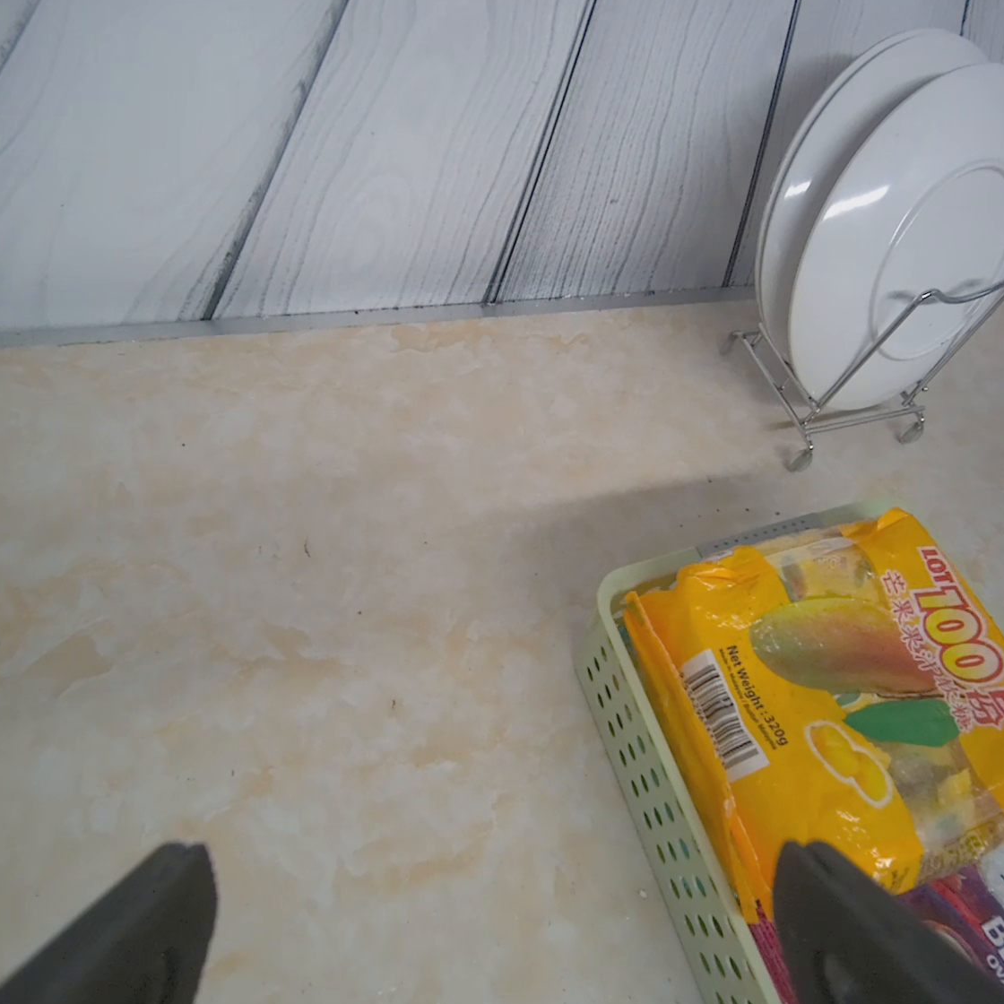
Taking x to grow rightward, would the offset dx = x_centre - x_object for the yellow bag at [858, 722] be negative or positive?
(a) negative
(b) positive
(a) negative
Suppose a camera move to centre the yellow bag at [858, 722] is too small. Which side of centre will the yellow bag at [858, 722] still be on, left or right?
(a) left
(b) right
(b) right
